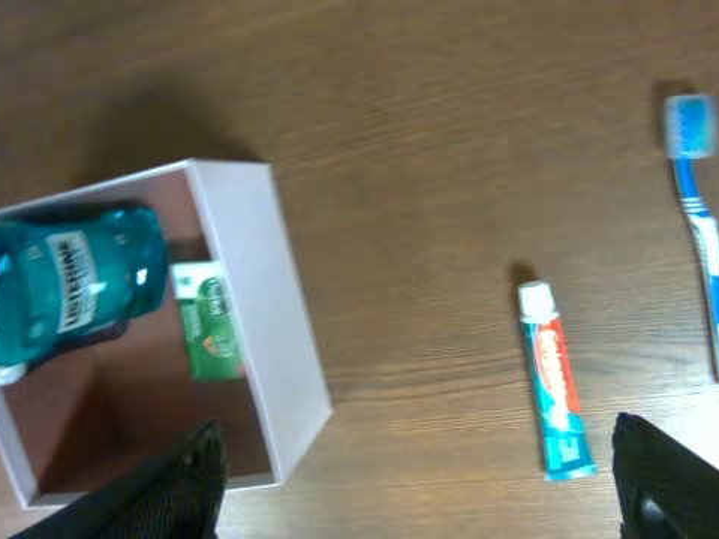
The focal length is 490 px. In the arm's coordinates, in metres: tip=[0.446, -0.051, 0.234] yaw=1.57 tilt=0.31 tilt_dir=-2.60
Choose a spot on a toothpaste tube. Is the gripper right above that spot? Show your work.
Toothpaste tube: at (569, 463)
Where the gripper would land: (467, 260)
Error right in the picture ~ 0.075 m
Error up in the picture ~ -0.137 m
Picture right, in the arm's axes = (cos(yaw), sin(yaw)) = (cos(1.57), sin(1.57)) = (0.001, 1.000)
Picture up, in the arm's axes = (-sin(yaw), cos(yaw)) = (-1.000, 0.001)
Move = error right * picture right + error up * picture up = 0.075 * (0.001, 1.000) + (-0.137) * (-1.000, 0.001) = (0.137, 0.075) m
New position = tip + move = (0.446, -0.051) + (0.137, 0.075) = (0.583, 0.024) m
Length of the move = sqrt(0.137**2 + 0.075**2) = 0.156 m
Lined up (within 0.02 m)? 0.156 >= 0.02, so no
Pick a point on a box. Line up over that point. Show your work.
Box: at (104, 406)
Where the gripper would land: (467, 260)
Error right in the picture ~ -0.291 m
Error up in the picture ~ -0.129 m
Picture right, in the arm's axes = (cos(yaw), sin(yaw)) = (cos(1.57), sin(1.57)) = (0.001, 1.000)
Picture up, in the arm's axes = (-sin(yaw), cos(yaw)) = (-1.000, 0.001)
Move = error right * picture right + error up * picture up = -0.291 * (0.001, 1.000) + (-0.129) * (-1.000, 0.001) = (0.129, -0.291) m
New position = tip + move = (0.446, -0.051) + (0.129, -0.291) = (0.575, -0.342) m
Length of the move = sqrt(0.129**2 + (-0.291)**2) = 0.318 m
Lined up to begin with (within 0.02 m)? 0.318 >= 0.02, so no
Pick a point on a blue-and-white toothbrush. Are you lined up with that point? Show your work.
Blue-and-white toothbrush: at (689, 110)
Where the gripper would land: (467, 260)
Error right in the picture ~ 0.128 m
Error up in the picture ~ 0.094 m
Picture right, in the arm's axes = (cos(yaw), sin(yaw)) = (cos(1.57), sin(1.57)) = (0.001, 1.000)
Picture up, in the arm's axes = (-sin(yaw), cos(yaw)) = (-1.000, 0.001)
Move = error right * picture right + error up * picture up = 0.128 * (0.001, 1.000) + 0.094 * (-1.000, 0.001) = (-0.094, 0.128) m
New position = tip + move = (0.446, -0.051) + (-0.094, 0.128) = (0.352, 0.077) m
Length of the move = sqrt((-0.094)**2 + 0.128**2) = 0.159 m
Lined up (within 0.02 m)? 0.159 >= 0.02, so no
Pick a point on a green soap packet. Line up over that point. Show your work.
Green soap packet: at (196, 276)
Where the gripper would land: (467, 260)
Error right in the picture ~ -0.185 m
Error up in the picture ~ -0.013 m
Picture right, in the arm's axes = (cos(yaw), sin(yaw)) = (cos(1.57), sin(1.57)) = (0.001, 1.000)
Picture up, in the arm's axes = (-sin(yaw), cos(yaw)) = (-1.000, 0.001)
Move = error right * picture right + error up * picture up = -0.185 * (0.001, 1.000) + (-0.013) * (-1.000, 0.001) = (0.013, -0.185) m
New position = tip + move = (0.446, -0.051) + (0.013, -0.185) = (0.459, -0.236) m
Length of the move = sqrt(0.013**2 + (-0.185)**2) = 0.185 m
Lined up to begin with (within 0.02 m)? 0.185 >= 0.02, so no
